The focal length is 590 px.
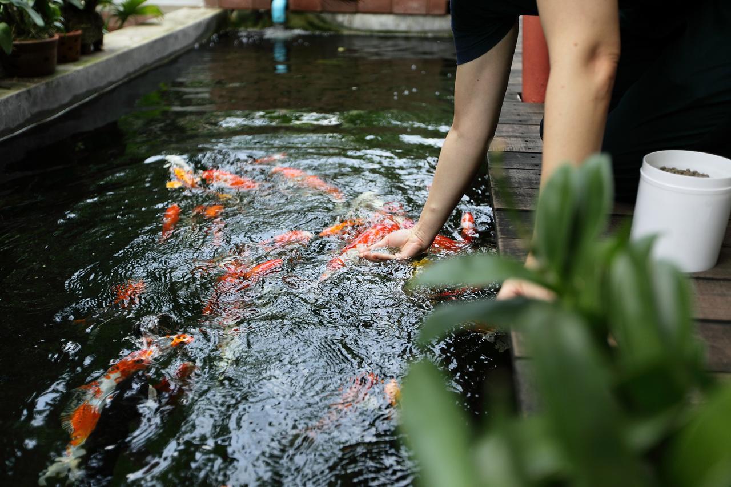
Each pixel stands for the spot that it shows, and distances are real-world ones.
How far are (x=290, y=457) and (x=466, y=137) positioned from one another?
1.32m

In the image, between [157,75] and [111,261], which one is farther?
[157,75]

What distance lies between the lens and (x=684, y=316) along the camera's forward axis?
2.38ft

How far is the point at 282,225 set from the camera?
3.03 m

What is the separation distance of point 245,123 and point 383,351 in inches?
127

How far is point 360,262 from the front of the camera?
2621 millimetres

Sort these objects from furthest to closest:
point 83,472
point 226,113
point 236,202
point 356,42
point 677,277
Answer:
point 356,42, point 226,113, point 236,202, point 83,472, point 677,277

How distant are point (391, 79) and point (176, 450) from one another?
17.4ft

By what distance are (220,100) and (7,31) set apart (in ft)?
5.73

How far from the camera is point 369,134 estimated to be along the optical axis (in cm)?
450

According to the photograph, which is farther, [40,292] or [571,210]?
[40,292]

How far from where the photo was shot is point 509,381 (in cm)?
203

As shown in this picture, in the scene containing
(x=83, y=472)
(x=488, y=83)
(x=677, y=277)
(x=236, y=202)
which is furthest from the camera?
(x=236, y=202)

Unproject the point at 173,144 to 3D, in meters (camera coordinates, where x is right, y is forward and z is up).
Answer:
(-1.39, 4.30, 0.72)

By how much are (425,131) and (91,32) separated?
11.8 ft

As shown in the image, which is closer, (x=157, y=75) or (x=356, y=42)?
(x=157, y=75)

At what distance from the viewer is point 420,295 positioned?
2404 millimetres

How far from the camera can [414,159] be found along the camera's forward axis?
3988 mm

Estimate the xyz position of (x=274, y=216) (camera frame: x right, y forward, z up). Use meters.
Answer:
(-0.48, 3.14, 0.15)

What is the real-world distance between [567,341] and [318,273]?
2.01 metres

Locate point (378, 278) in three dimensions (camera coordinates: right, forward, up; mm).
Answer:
(54, 2492, -149)

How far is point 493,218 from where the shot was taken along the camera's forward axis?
320 centimetres

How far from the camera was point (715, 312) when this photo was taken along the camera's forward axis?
152 cm
